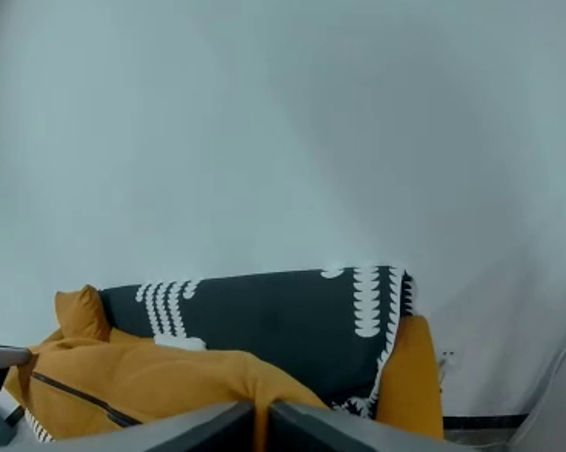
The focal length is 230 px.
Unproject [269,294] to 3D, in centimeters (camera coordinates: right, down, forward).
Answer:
(-2.8, 14.8, 48.4)

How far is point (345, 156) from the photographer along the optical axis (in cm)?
40.1

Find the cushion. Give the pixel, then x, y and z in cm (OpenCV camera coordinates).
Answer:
(82, 314), at (-79.4, 30.5, 66.9)

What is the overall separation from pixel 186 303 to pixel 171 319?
0.317 feet

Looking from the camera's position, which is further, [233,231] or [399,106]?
[233,231]

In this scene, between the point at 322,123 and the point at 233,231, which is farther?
the point at 233,231

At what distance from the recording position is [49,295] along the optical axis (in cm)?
112.9

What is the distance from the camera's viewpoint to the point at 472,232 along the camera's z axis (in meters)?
0.355

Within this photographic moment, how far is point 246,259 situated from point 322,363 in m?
0.293

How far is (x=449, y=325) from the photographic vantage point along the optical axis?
1.349 feet

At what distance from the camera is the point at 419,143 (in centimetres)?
35.3

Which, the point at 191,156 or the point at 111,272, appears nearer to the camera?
the point at 191,156

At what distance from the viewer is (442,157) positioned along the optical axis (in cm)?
34.5

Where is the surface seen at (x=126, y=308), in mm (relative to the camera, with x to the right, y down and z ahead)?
(-592, 286, 717)

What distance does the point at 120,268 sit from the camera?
73.1 cm

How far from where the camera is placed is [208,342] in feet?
1.789

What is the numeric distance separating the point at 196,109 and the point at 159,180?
0.677 ft

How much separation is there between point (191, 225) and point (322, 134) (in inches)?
14.70
